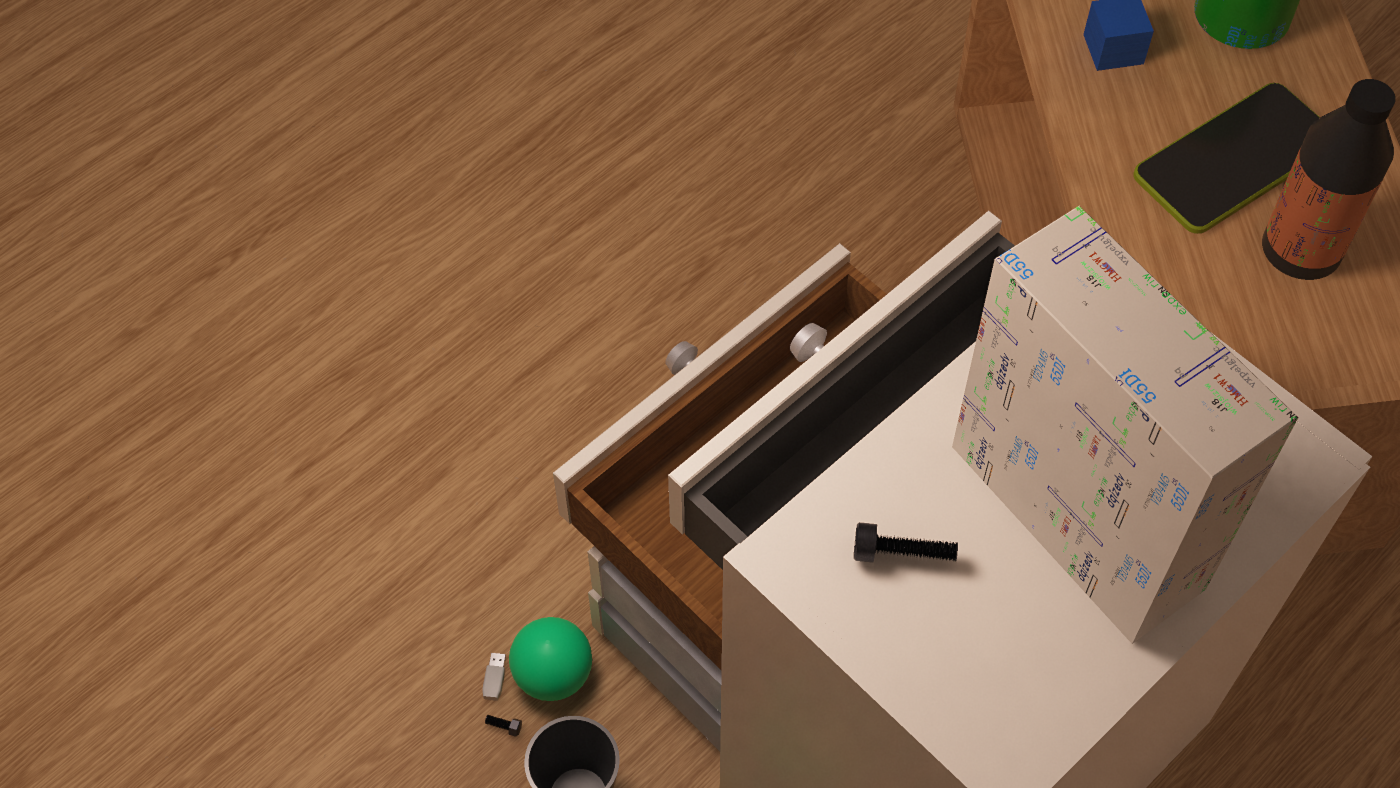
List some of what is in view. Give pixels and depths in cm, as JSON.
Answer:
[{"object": "bottle", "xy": [1331, 184], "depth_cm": 131.0}, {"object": "ball", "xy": [550, 658], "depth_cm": 145.6}]

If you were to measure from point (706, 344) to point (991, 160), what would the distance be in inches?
13.26

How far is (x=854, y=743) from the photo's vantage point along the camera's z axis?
1129mm

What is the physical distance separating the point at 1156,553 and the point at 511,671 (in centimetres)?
64.4

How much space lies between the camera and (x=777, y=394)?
46.32 inches

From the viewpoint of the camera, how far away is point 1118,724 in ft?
3.475

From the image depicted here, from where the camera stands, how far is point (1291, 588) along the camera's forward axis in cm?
126.7

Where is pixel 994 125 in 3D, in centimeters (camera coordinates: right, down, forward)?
(28.4, -25.9, 179.3)

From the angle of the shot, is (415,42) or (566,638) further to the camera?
(415,42)

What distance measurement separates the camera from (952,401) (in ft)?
3.792

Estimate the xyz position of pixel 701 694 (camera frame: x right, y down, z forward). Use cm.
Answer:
(0.1, 23.2, 143.6)

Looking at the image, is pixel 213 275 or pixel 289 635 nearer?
pixel 289 635

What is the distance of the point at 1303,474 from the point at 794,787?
0.408 meters

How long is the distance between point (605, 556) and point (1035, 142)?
0.671m

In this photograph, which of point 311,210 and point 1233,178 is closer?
point 1233,178

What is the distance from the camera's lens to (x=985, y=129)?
1790 millimetres

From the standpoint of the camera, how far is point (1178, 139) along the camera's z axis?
1.466 metres

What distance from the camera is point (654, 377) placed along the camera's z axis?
1.665m
